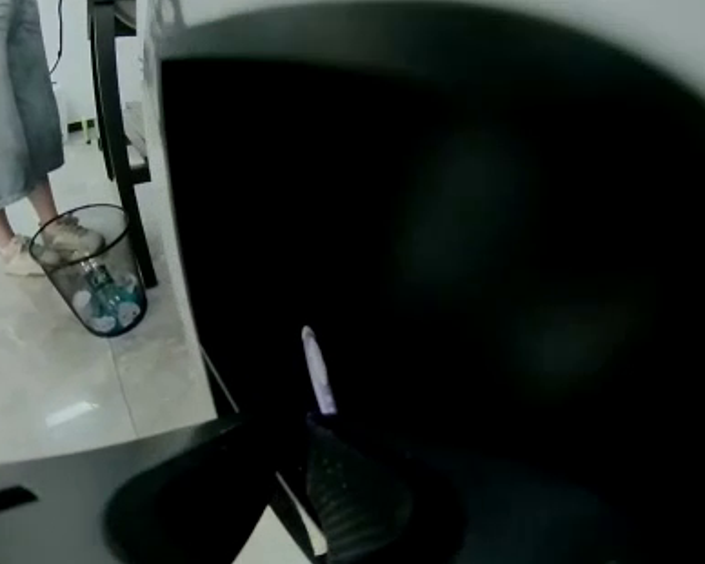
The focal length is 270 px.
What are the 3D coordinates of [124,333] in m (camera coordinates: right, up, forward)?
(-0.568, -0.135, 0.540)

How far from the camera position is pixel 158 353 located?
0.539 metres

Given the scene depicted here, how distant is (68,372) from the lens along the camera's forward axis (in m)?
0.420

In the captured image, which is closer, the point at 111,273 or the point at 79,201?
the point at 111,273

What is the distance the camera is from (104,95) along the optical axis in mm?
326

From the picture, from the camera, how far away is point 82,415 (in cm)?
37.8

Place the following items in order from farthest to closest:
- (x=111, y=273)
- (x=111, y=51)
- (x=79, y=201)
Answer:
(x=79, y=201) → (x=111, y=273) → (x=111, y=51)

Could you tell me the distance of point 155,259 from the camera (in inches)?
28.92

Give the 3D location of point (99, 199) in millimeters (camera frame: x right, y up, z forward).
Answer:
(-1133, 390, 895)

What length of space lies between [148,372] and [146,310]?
191mm

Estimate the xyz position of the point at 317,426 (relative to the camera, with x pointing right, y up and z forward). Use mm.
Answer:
(-11, -51, 91)

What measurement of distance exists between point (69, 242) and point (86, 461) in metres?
0.745

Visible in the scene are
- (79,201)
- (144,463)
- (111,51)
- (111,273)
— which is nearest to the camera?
(144,463)

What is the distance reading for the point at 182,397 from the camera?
494mm

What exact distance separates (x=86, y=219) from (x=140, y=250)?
6.41 inches

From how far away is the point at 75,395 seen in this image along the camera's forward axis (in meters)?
0.396

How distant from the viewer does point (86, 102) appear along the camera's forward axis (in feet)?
4.653

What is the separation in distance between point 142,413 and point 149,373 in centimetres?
9.7

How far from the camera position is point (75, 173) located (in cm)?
100.0

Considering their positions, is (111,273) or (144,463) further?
(111,273)

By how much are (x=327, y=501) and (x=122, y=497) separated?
0.068 meters

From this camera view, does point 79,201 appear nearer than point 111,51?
No

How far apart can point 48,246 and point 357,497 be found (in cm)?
76.8
